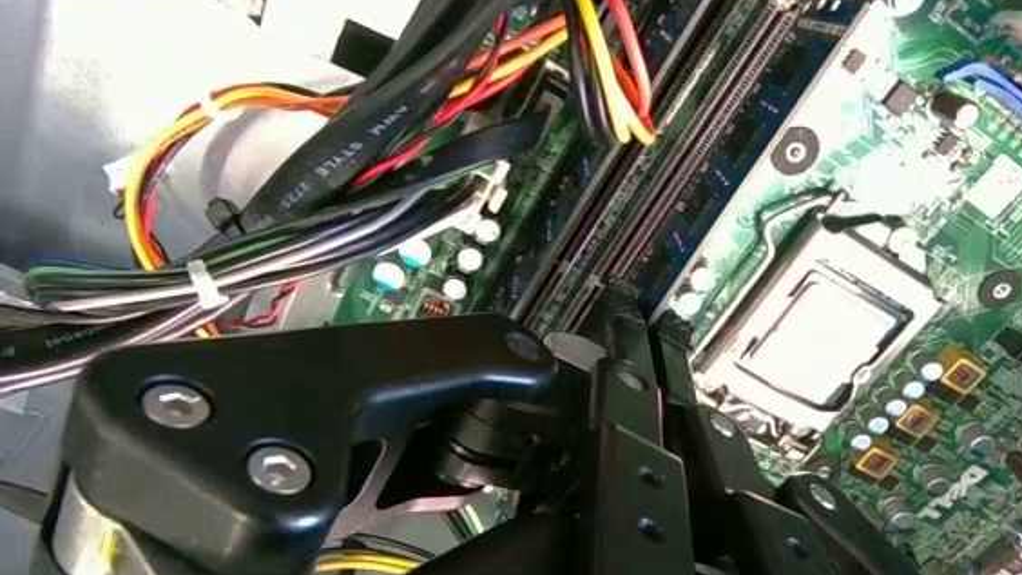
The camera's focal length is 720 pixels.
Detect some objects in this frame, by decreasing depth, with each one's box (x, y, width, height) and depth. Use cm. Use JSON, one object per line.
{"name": "black cable bundle", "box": [0, 114, 545, 212], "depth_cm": 12.3}
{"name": "black cable bundle", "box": [36, 183, 439, 140], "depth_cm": 11.9}
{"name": "black cable bundle", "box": [0, 299, 234, 96], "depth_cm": 11.2}

